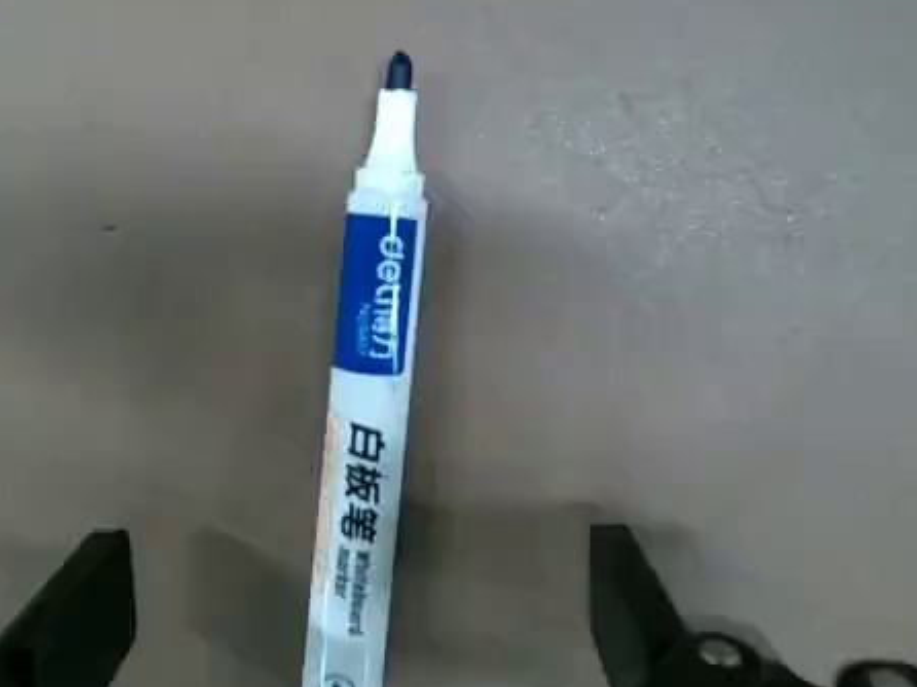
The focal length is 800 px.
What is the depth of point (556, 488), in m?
0.153
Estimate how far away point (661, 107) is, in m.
0.149
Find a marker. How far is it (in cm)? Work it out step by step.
Location: (369, 400)
Opposite edges: (329, 397), (409, 405)
Size in pixels = sqrt((409 - 329)**2 + (405 - 397)**2) = 80 px
Actual size ~ 1.5 cm
Distance = focal length * actual size / size in pixels = 800 * 1.5 / 80 = 15.0 cm
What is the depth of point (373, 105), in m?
0.153
